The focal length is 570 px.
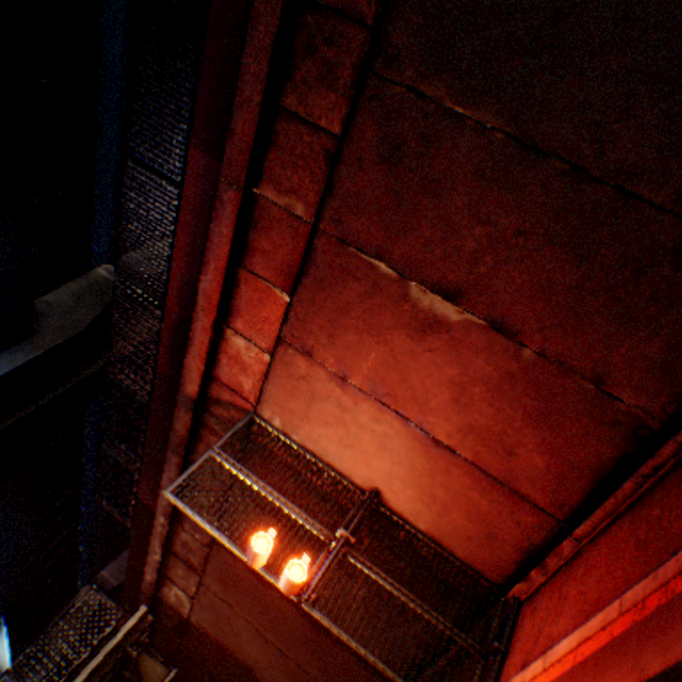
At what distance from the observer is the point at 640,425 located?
257 inches

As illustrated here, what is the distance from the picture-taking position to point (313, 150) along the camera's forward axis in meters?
6.77

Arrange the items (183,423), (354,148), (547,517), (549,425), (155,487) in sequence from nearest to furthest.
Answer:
(354,148) → (549,425) → (547,517) → (183,423) → (155,487)

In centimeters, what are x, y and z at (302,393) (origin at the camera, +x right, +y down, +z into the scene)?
(-61, 79, 892)

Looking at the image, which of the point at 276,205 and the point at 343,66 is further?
the point at 276,205

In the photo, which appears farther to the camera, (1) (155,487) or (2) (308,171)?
(1) (155,487)

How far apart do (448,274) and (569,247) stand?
137cm

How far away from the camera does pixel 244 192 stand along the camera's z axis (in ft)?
24.4

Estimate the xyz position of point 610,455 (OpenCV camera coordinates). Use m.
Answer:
(3.12, 1.31, 6.87)

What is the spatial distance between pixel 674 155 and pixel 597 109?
30.6 inches

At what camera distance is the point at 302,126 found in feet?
22.0

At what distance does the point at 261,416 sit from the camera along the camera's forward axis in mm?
9661

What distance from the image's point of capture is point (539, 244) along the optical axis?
607 cm

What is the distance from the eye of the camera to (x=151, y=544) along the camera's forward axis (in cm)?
1356

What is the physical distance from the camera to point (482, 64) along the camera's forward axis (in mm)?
5494

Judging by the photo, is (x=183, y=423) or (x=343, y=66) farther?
(x=183, y=423)

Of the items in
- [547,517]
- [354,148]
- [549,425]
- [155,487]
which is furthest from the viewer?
[155,487]

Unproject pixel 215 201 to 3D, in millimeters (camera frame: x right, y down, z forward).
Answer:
(-1847, -2066, 8165)

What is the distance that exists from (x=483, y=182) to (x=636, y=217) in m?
1.49

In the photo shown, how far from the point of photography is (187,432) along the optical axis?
1063 centimetres

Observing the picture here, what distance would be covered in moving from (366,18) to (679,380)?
4.95 metres

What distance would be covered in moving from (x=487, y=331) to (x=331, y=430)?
10.6 feet

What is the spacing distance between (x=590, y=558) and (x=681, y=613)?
2.41m
